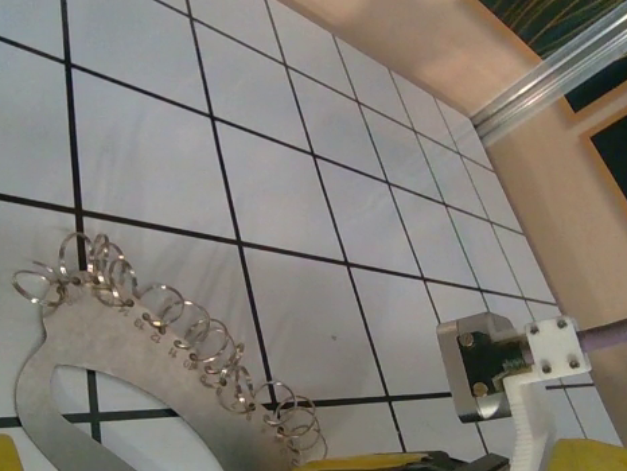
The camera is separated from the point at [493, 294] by fifty-five centimetres.
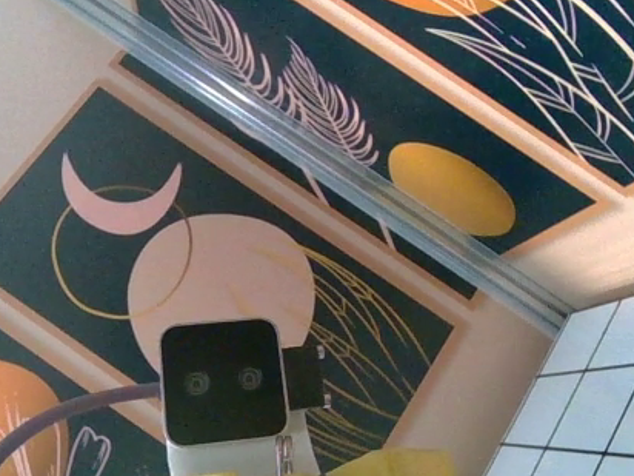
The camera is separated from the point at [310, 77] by seventy-six centimetres.
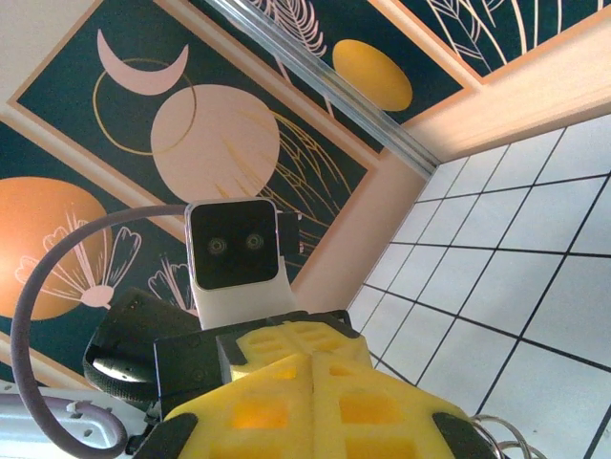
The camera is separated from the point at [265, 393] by seven centimetres.
